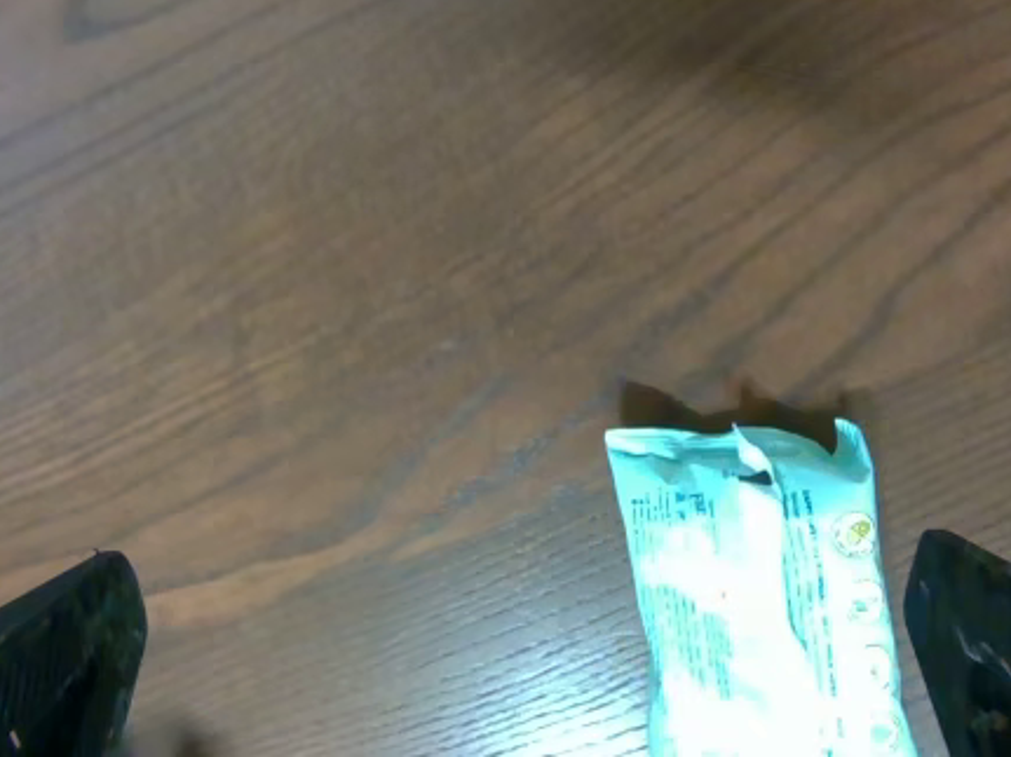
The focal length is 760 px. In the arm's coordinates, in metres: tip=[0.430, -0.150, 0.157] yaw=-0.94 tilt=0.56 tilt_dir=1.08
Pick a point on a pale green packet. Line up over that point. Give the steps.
Pale green packet: pixel (751, 509)
Where the gripper would land: (631, 476)
Gap right in the picture ~ 0.035 m
Gap up in the picture ~ -0.007 m
Picture right, in the arm's axes = (cos(yaw), sin(yaw)) = (cos(-0.94), sin(-0.94)) = (0.590, -0.808)
Picture up, in the arm's axes = (-sin(yaw), cos(yaw)) = (0.808, 0.590)
Move = gap right * picture right + gap up * picture up = 0.035 * (0.590, -0.808) + (-0.007) * (0.808, 0.590) = (0.015, -0.032) m
New position = tip + move = (0.430, -0.150) + (0.015, -0.032) = (0.445, -0.182) m
Distance to move = sqrt(0.015**2 + (-0.032)**2) = 0.035 m
Already lined up (within 0.02 m)? 0.035 >= 0.02, so no
